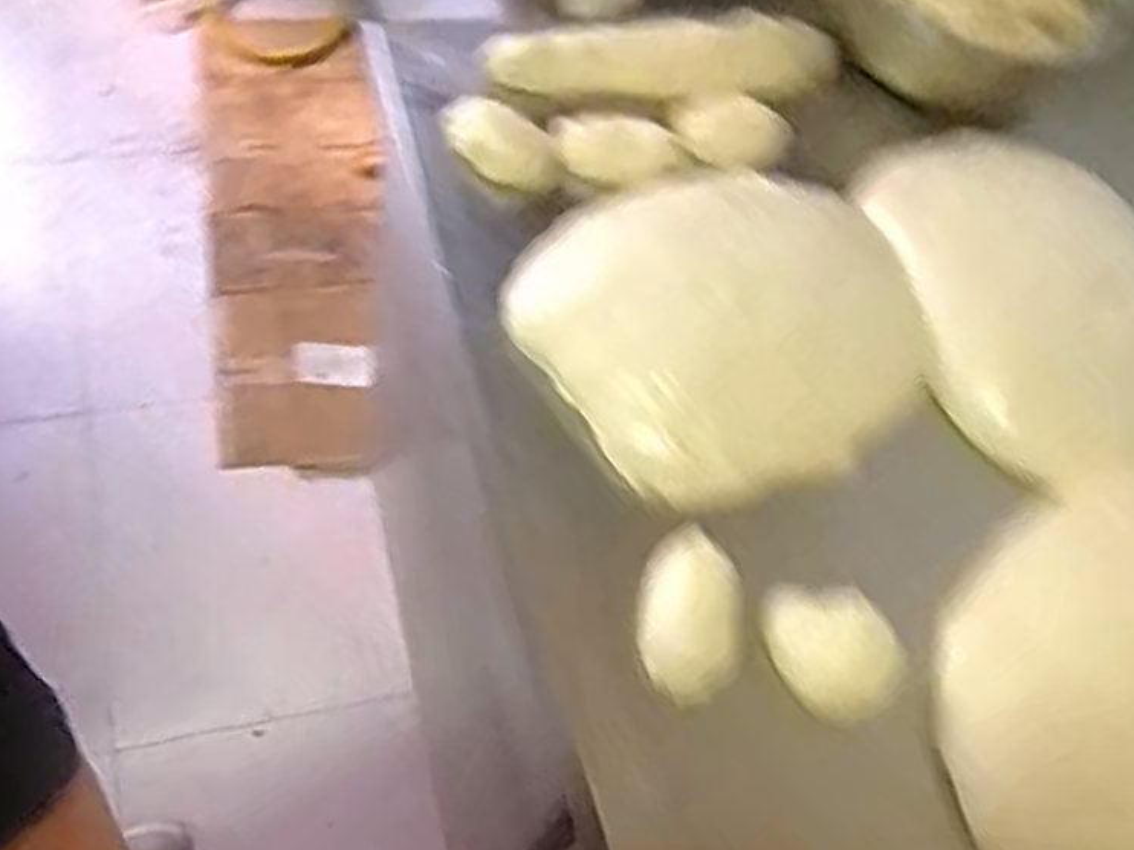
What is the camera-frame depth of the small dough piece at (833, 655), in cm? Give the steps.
Edge pixels: (767, 654), (904, 654)
Actual size across the line of sight ≈ 8.2 cm
Apparent size = 904 - 767 = 137 px
Focal length ≈ 1120 px
Distance from the camera = focal length * actual size / apparent size = 1120 * 8.2 / 137 = 67.0 cm
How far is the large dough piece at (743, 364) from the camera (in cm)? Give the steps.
Edge pixels: (510, 343), (931, 343)
Actual size across the line of sight ≈ 29.0 cm
Apparent size = 931 - 510 = 421 px
Distance from the camera = focal length * actual size / apparent size = 1120 * 29.0 / 421 = 77.1 cm
